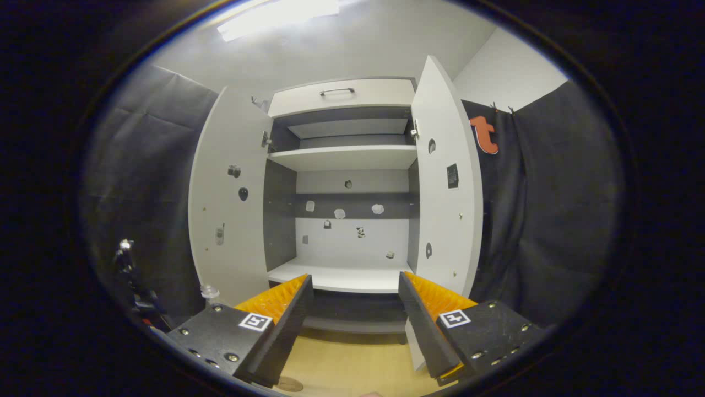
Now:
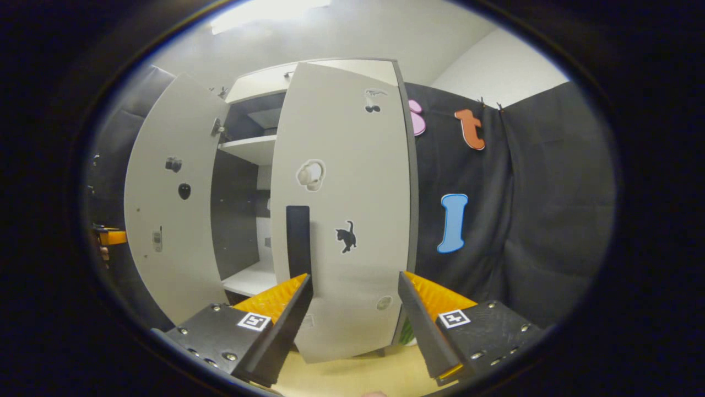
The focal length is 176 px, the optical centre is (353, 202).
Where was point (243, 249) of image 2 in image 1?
[284, 245]
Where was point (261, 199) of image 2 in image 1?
[300, 202]
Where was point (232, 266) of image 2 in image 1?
[276, 260]
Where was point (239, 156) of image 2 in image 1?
[282, 164]
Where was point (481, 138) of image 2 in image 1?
[494, 142]
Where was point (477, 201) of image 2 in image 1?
[493, 202]
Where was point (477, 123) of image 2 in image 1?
[490, 129]
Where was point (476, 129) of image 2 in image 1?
[489, 134]
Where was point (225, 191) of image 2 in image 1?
[272, 194]
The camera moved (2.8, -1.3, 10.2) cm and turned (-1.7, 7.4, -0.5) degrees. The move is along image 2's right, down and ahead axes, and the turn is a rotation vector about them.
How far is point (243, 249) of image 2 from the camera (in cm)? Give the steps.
Match in image 1: (284, 245)
Lens distortion: too large to triangulate
Depth ≈ 52.4 cm
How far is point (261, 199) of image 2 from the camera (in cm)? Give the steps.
Match in image 1: (300, 202)
Lens distortion: too large to triangulate
Depth ≈ 63.8 cm
